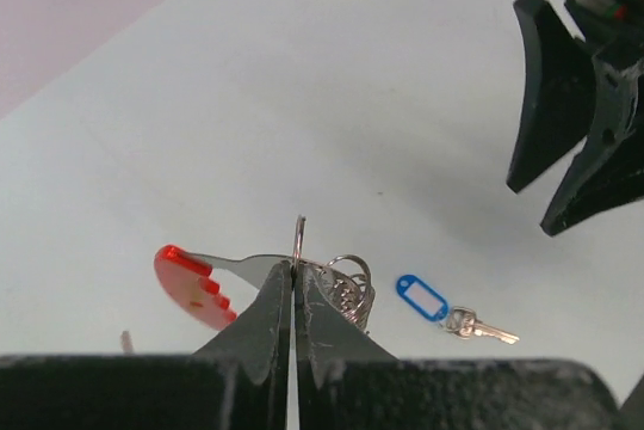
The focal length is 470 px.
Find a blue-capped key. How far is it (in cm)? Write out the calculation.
Position in the image: (420, 296)
Endpoints: (398, 279), (445, 316)
Size in pixels = sqrt((445 - 398)**2 + (316 - 279)**2) = 60 px
True size ~ 4.8 cm
Distance from the camera = focal length * true size / size in pixels = 470 * 4.8 / 60 = 37.6 cm
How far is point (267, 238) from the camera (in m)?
0.45
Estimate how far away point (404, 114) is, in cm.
49.1
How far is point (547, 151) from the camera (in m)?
0.29
